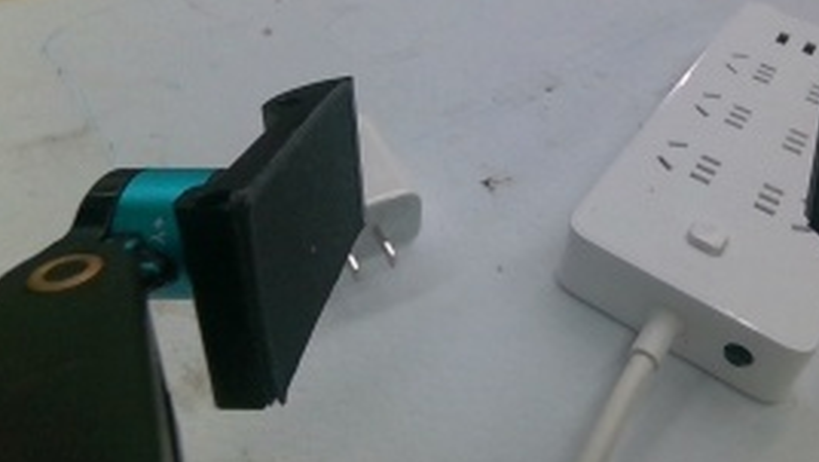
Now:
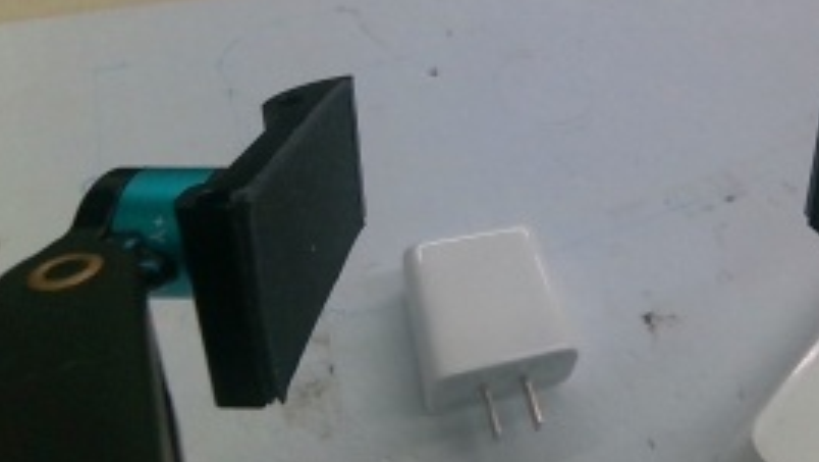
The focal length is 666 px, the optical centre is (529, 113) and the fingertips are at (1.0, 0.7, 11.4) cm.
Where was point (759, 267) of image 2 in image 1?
[579, 133]
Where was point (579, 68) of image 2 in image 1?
[404, 13]
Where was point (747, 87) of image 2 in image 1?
[556, 9]
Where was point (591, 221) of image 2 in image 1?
[428, 122]
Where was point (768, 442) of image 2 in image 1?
[584, 224]
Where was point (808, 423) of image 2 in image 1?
[615, 208]
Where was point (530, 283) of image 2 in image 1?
[371, 154]
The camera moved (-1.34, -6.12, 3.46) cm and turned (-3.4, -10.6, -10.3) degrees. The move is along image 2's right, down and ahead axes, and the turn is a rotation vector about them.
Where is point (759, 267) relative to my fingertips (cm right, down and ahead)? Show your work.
In image 1: (579, 133)
Lens distortion: small
Without the rotation = (579, 133) rotated by (3.4, 10.6, 10.3) degrees = (704, 114)
Parallax in y = 114 - 267 = -153 px
Pixels from centre = 114 - 113 = 1 px
Depth = (focal length * move down - pixels from centre * move ahead) / parallax = (666 * (-6.12) - 1 * 3.46) / (-153) = (-4075.92 - 3.46) / (-153) = -4079.38 / (-153) = 26.7 cm
Right of the camera = (x - centre x) * depth / focal length = (759 - 529) * 26.7 / 666 = 9.2 cm
Down from the camera = (y - centre y) * depth / focal length = (267 - 113) * 26.7 / 666 = 6.2 cm
From the fingertips = (right, down, depth) - fingertips = (9.2, 6.2, 26.7) - (1.0, 0.7, 11.4) = (8.2, 5.5, 15.3) cm
Between the fingers? no
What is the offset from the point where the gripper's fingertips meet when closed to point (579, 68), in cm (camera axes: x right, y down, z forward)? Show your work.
In image 1: (404, 13)
Lens distortion: small
Without the rotation = (404, 13) rotated by (3.4, 10.6, 10.3) degrees = (551, -36)
Parallax in y = -36 - 68 = -104 px
Pixels from centre = -36 - 113 = -149 px
Depth = (focal length * move down - pixels from centre * move ahead) / parallax = (666 * (-6.12) - (-149) * 3.46) / (-104) = (-4075.92 - (-515.54)) / (-104) = -3560.38 / (-104) = 34.2 cm
Right of the camera = (x - centre x) * depth / focal length = (579 - 529) * 34.2 / 666 = 2.6 cm
Down from the camera = (y - centre y) * depth / focal length = (68 - 113) * 34.2 / 666 = -2.3 cm
From the fingertips = (right, down, depth) - fingertips = (2.6, -2.3, 34.2) - (1.0, 0.7, 11.4) = (1.6, -3.0, 22.8) cm
Between the fingers? no
